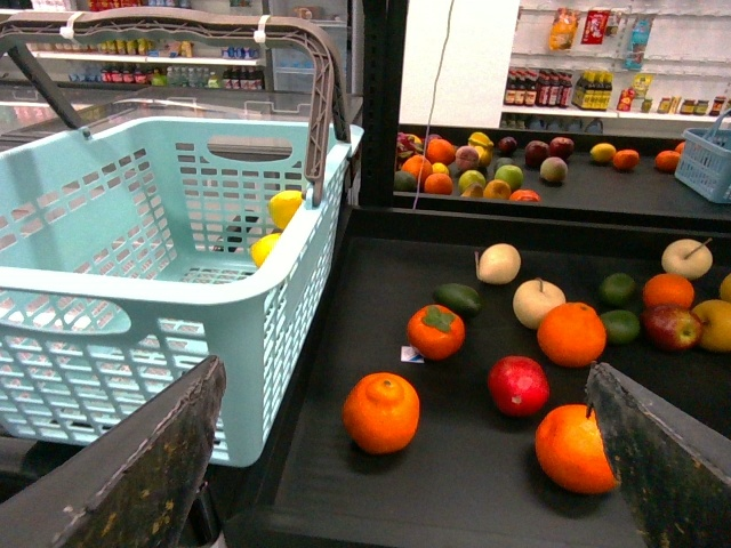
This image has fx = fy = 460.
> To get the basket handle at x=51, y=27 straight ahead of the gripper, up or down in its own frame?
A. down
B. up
B. up
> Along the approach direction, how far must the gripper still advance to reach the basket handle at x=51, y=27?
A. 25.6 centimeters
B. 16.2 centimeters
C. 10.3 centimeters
A. 25.6 centimeters
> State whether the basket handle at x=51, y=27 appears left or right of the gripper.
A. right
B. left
B. left
